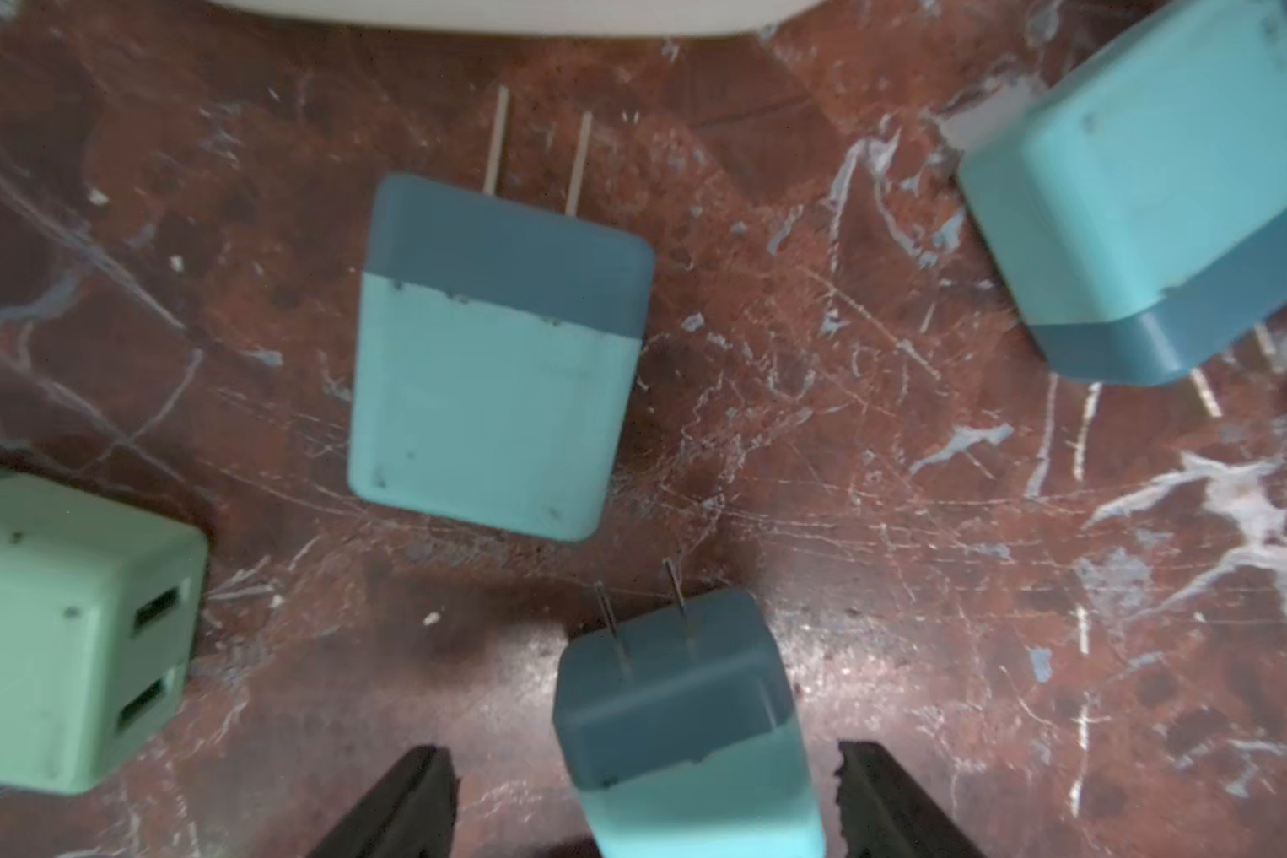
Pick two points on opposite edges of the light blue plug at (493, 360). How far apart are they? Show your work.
True size: about 4.0 cm
Opposite edges: (358, 331), (630, 391)
Apparent size = sqrt((630 - 358)^2 + (391 - 331)^2) = 279 px
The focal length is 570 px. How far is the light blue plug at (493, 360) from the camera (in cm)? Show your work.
Depth = focal length * true size / apparent size = 570 * 4.0 / 279 = 8.2 cm
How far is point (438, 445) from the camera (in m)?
0.085
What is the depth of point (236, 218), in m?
0.101
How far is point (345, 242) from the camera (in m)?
0.103
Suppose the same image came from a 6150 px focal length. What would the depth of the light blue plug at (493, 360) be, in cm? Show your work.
Depth = focal length * true size / apparent size = 6150 * 4.0 / 279 = 88.2 cm
